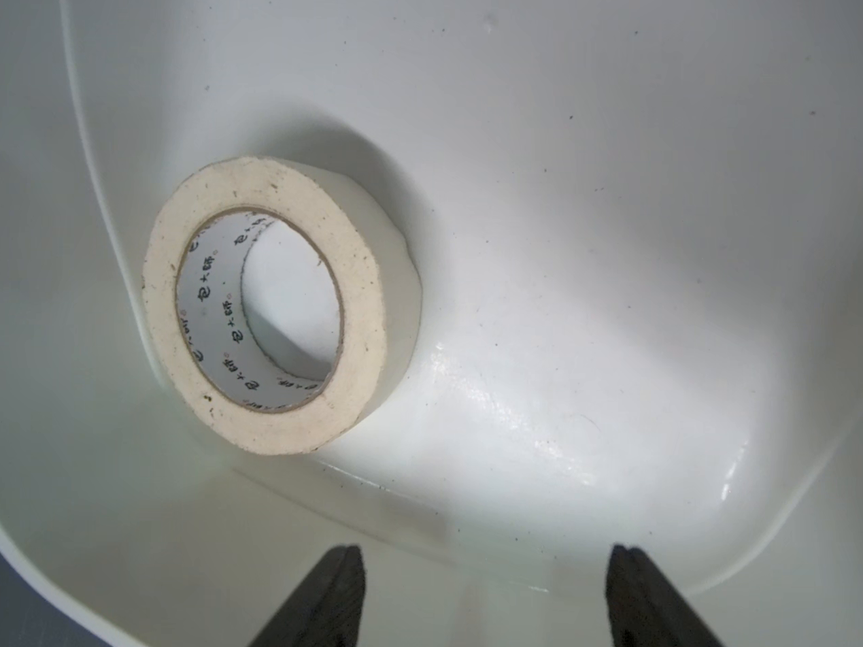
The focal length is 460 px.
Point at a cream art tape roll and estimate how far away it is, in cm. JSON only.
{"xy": [275, 411], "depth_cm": 18.3}
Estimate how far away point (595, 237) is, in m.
0.180
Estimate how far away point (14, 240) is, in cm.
17.9
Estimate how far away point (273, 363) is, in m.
0.221
